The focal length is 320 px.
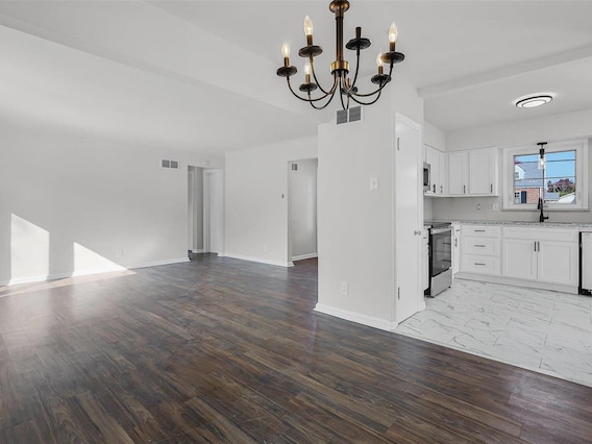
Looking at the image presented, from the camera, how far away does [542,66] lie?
283 cm

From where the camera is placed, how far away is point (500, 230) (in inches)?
189

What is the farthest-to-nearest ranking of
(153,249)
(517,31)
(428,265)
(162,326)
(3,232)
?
(153,249), (3,232), (428,265), (162,326), (517,31)

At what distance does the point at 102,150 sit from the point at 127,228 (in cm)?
155

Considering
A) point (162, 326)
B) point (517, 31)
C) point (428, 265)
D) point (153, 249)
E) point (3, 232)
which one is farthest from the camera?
point (153, 249)

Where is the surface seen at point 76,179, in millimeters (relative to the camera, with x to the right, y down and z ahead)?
(-3926, -755, 5672)

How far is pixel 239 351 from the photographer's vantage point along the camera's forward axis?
2607 mm

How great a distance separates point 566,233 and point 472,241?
1.15 m

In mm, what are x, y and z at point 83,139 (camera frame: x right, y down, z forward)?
(-3819, -1491, 5707)

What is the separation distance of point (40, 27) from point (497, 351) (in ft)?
12.7

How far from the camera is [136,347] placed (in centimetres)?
270

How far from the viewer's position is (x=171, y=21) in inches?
91.2

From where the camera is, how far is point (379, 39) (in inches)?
100

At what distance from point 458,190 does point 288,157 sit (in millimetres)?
3240

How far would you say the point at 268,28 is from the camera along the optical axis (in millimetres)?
2450

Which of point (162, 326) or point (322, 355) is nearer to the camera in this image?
point (322, 355)

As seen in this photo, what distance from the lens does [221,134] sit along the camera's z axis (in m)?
5.64

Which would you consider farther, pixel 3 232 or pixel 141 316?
pixel 3 232

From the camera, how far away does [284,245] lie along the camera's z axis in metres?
6.64

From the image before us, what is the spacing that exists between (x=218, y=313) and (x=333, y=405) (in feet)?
6.64

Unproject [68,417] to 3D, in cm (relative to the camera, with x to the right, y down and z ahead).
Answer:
(-129, 111, 180)

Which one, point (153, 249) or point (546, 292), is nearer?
point (546, 292)

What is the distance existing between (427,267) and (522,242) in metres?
1.70
